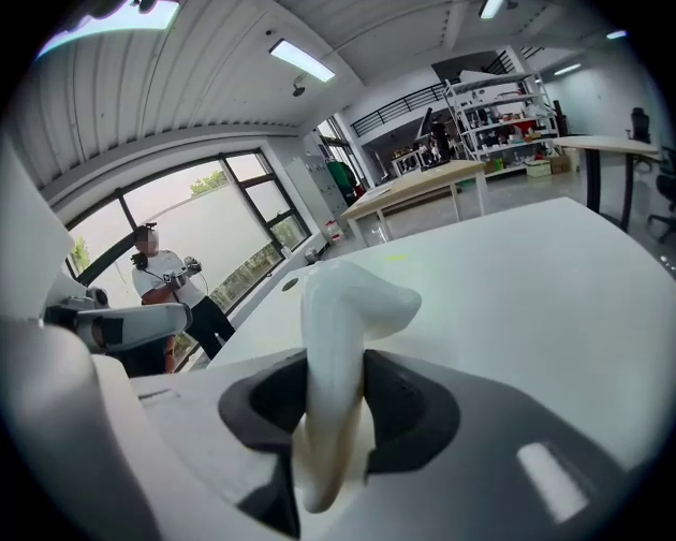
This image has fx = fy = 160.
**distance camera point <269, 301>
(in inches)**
17.4

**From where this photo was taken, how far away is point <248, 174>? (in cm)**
252.0

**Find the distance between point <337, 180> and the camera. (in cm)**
362.1

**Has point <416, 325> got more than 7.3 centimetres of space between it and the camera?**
Yep.

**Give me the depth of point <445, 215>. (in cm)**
193.9

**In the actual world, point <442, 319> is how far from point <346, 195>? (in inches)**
166.4

